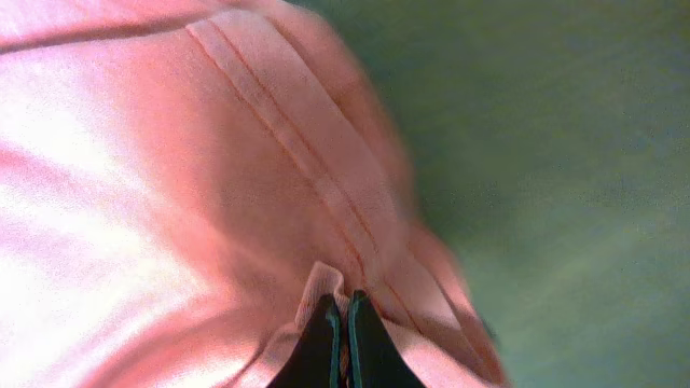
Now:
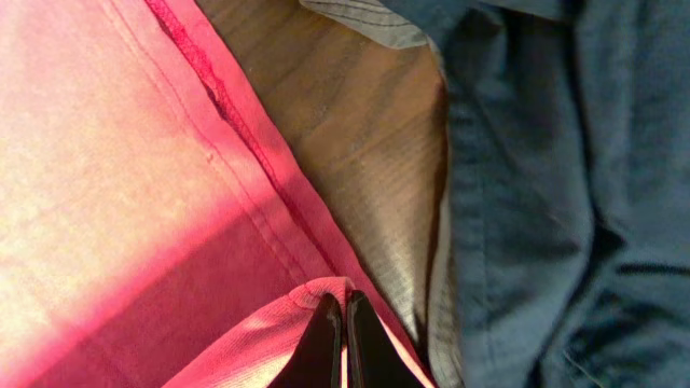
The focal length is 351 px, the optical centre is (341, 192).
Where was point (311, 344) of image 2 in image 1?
on the gripper
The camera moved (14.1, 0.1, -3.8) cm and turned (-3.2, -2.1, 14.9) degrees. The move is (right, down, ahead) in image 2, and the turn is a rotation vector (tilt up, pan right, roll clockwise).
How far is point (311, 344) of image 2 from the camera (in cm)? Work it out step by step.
In image 1: it moves with the camera, so can't triangulate
Estimated depth ≈ 6.6 cm
